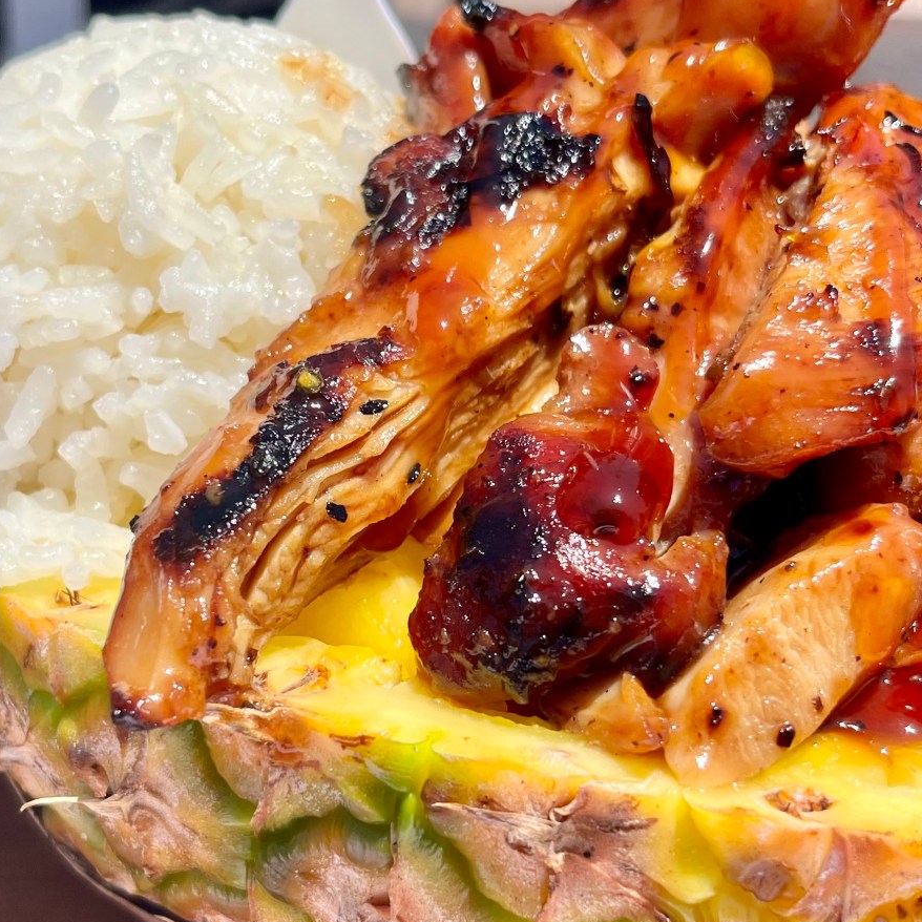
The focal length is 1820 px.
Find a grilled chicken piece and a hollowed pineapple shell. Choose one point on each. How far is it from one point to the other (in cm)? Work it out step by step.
Grilled chicken piece: pixel (389, 371), depth ≈ 21.8 cm
Hollowed pineapple shell: pixel (626, 850), depth ≈ 20.3 cm
Offset across the image ≈ 6.1 cm
Depth offset = 21.8 − 20.3 = 1.5 cm
Distance = √(offset across the image² + depth offset²) = √(6.1² + 1.5²) = 6.3 cm
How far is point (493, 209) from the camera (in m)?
0.225
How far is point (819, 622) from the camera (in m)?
0.208
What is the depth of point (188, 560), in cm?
21.1
